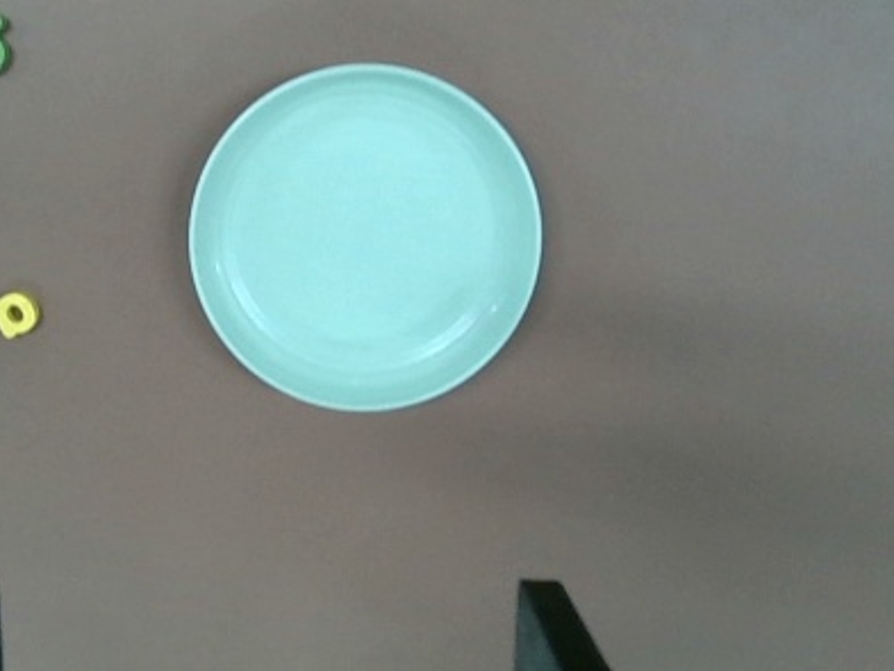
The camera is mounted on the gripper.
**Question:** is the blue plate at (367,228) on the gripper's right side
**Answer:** Yes.

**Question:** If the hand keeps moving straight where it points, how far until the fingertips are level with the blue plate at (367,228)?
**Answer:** About 14 inches.

